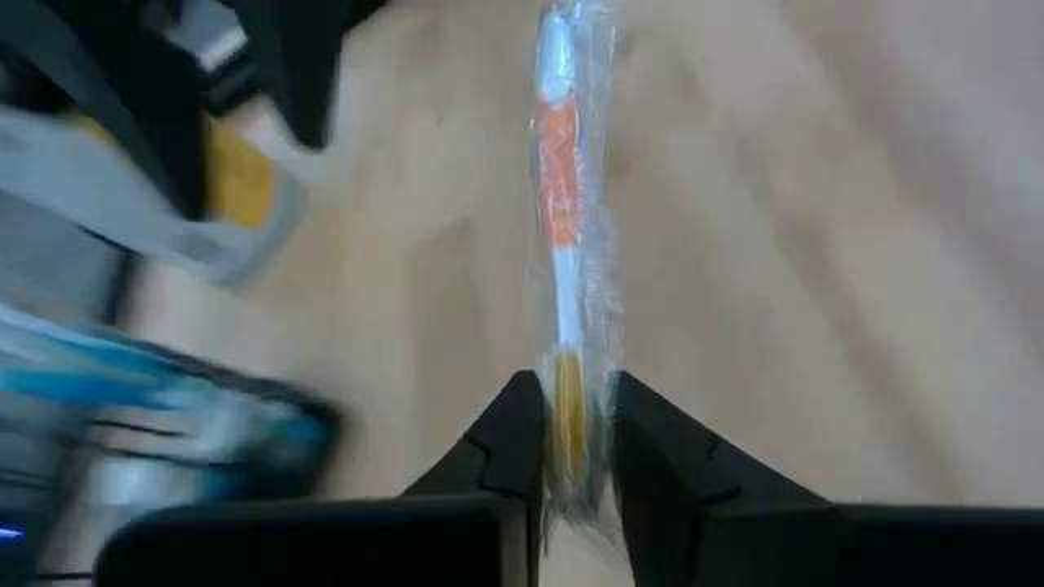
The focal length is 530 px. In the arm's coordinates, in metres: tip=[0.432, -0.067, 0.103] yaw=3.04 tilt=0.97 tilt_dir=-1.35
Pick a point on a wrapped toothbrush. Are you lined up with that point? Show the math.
Wrapped toothbrush: at (566, 392)
Spot straight below the gripper: (681, 490)
Error right in the picture ~ 0.002 m
Error up in the picture ~ -0.005 m, after correcting for the viewing angle (in raw pixels, the point is above the landing spot)
Picture right, in the arm's axes = (cos(yaw), sin(yaw)) = (cos(3.04), sin(3.04)) = (-0.995, 0.101)
Picture up, in the arm's axes = (-sin(yaw), cos(yaw)) = (-0.101, -0.995)
Move = error right * picture right + error up * picture up = 0.002 * (-0.995, 0.101) + (-0.005) * (-0.101, -0.995) = (-0.001, 0.005) m
New position = tip + move = (0.432, -0.067) + (-0.001, 0.005) = (0.431, -0.062) m
Distance to move = sqrt((-0.001)**2 + 0.005**2) = 0.005 m
Lined up (within 0.02 m)? 0.005 < 0.02, so yes
